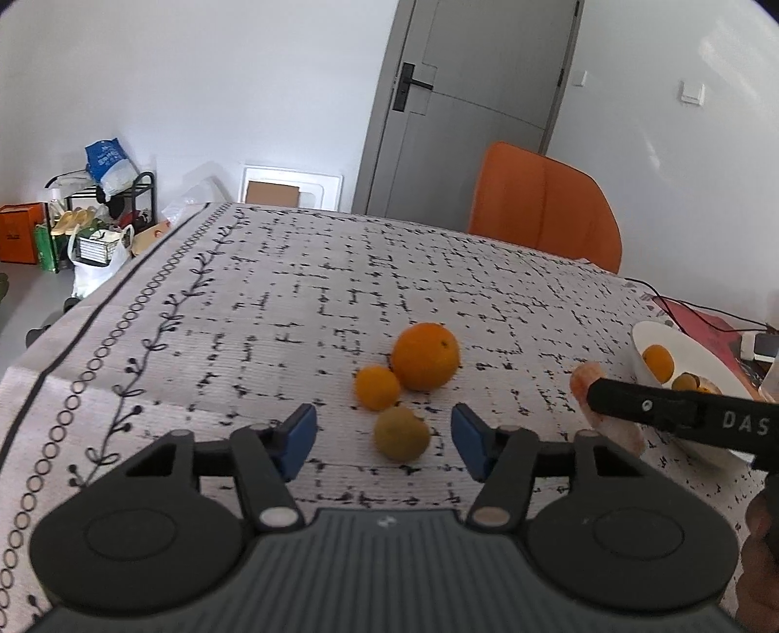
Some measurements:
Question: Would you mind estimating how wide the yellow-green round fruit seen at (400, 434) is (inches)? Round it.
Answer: 1 inch

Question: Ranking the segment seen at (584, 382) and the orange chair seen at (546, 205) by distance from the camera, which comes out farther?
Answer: The orange chair

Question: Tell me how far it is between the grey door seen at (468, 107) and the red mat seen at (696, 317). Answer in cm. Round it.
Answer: 134 centimetres

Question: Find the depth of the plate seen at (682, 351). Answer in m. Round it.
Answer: 0.31 metres

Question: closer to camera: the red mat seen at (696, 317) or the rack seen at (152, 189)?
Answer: The red mat

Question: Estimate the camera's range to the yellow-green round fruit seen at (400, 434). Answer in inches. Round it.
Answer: 7 inches

